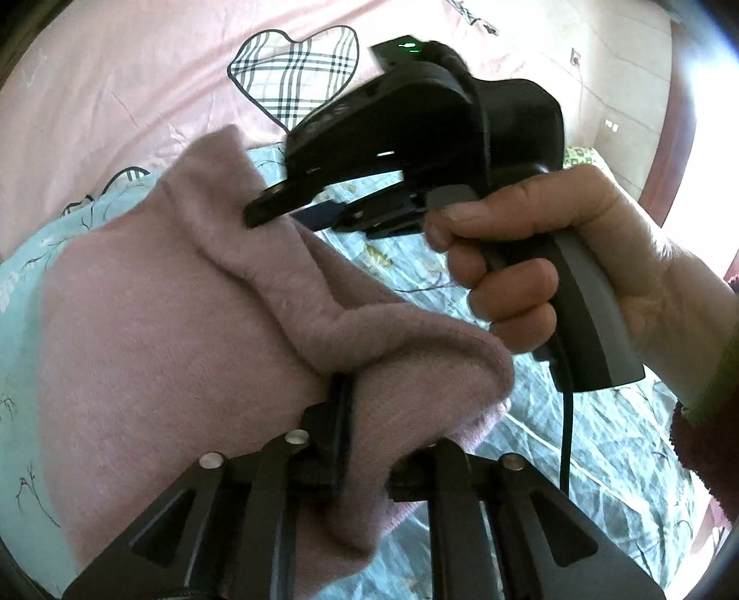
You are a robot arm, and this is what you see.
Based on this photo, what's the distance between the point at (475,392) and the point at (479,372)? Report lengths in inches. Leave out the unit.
0.3
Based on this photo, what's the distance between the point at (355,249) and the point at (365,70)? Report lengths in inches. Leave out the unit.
13.4
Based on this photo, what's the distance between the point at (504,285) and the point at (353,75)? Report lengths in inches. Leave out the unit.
18.4
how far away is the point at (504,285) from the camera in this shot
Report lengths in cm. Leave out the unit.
9.0
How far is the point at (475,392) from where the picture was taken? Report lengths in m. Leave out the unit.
0.084
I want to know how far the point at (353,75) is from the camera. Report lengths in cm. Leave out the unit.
35.5
